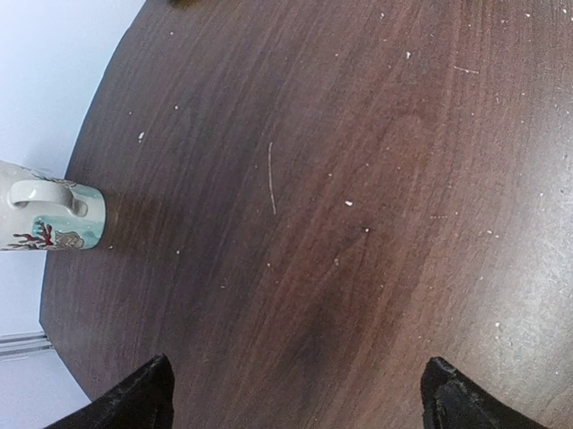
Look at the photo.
For alignment with the mug seen at [48, 214], how should the TCP move across and up or down in its own frame?
0.242 meters left, 0.001 meters up
Along the approach axis, how far is the mug seen at [48, 214] ahead of the jaws?
0.146 meters
